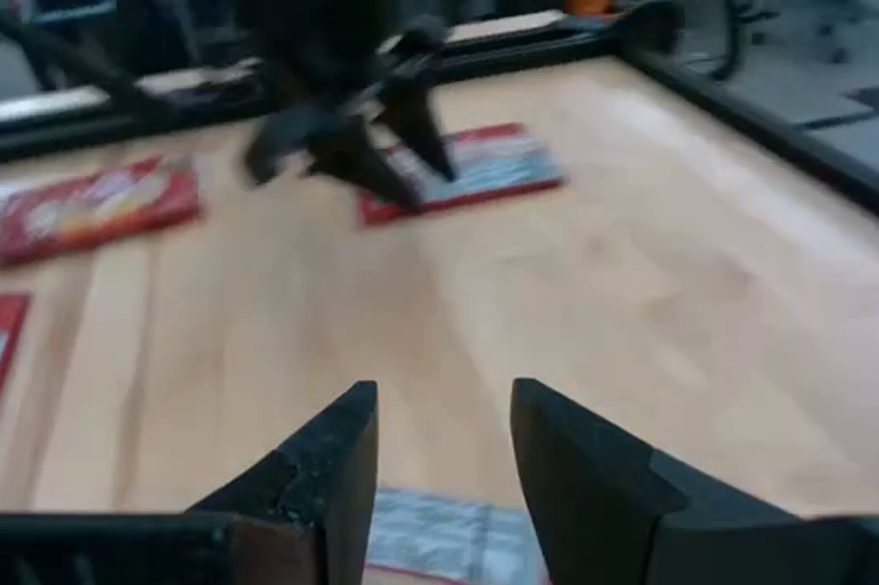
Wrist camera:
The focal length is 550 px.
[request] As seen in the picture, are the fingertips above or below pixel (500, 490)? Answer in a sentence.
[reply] The fingertips appear above pixel (500, 490) in the picture.
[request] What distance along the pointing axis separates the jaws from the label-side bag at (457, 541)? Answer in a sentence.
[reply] Along the gripper's pointing direction, the label-side bag at (457, 541) lies ahead of the fingertips by 7.8 cm.
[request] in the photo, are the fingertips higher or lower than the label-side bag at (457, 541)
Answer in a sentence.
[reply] The fingertips are higher in the photo.
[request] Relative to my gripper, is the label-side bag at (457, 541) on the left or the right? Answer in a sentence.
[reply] Horizontally, the label-side bag at (457, 541) is offset from the gripper to the right.
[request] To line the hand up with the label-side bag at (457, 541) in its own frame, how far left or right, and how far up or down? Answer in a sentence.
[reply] The alignment correction needed for the label-side bag at (457, 541) in the gripper's frame is 1.7 cm to the right and 11.0 cm down.
